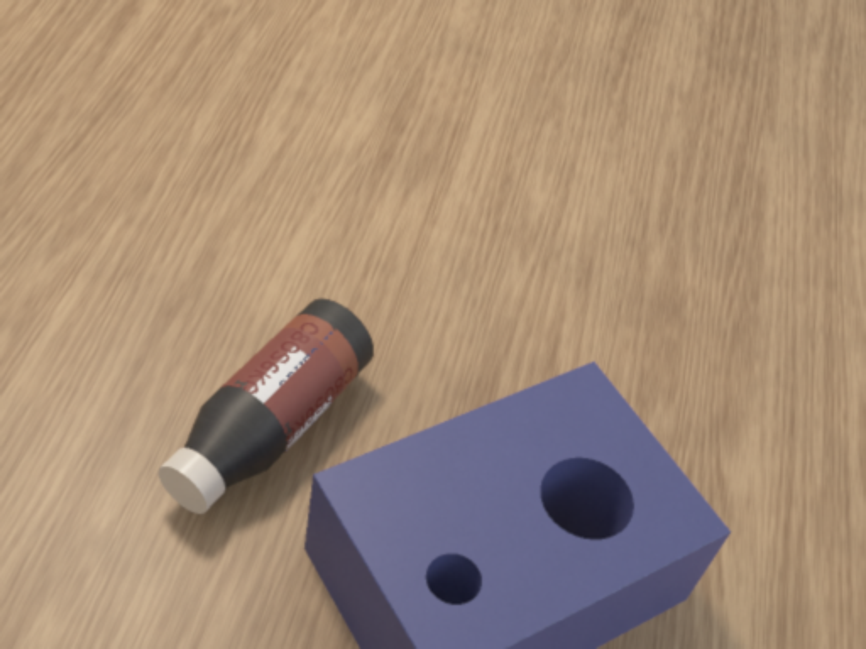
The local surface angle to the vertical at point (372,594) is 1°.
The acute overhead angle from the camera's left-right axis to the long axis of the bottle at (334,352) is 57°.
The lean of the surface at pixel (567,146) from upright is 90°.
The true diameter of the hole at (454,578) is 24 mm.
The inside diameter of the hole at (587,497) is 44 mm.
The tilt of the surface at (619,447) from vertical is 90°.
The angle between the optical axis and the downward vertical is 41°.
